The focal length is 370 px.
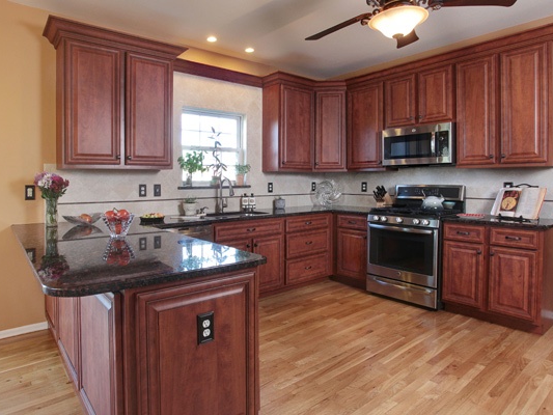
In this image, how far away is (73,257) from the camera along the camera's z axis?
1.68m

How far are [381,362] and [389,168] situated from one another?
251 cm

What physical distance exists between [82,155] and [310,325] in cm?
237

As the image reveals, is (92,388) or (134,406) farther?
(92,388)

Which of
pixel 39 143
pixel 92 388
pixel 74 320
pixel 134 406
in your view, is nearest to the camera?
pixel 134 406

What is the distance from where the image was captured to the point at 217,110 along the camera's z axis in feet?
13.8

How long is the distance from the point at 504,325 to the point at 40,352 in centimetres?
376

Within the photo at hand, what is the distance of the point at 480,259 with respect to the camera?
324cm

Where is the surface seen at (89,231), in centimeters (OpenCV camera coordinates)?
(-124, 16, 251)

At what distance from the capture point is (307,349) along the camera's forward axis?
2.78 metres

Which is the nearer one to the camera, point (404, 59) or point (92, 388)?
point (92, 388)

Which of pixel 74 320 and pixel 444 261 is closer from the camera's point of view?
pixel 74 320

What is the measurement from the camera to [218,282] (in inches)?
61.3

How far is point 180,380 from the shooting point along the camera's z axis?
148cm

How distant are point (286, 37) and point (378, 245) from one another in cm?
239

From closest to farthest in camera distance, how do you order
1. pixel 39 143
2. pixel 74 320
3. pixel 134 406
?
pixel 134 406, pixel 74 320, pixel 39 143

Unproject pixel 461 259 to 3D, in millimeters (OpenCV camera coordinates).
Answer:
(1699, 482, 3380)

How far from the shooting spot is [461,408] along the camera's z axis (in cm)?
203

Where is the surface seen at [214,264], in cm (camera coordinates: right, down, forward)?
(-26, 24, 155)

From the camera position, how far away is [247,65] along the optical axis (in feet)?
14.9

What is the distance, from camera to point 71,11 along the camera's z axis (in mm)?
3259

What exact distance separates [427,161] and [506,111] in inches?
33.0

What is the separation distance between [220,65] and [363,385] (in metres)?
3.59
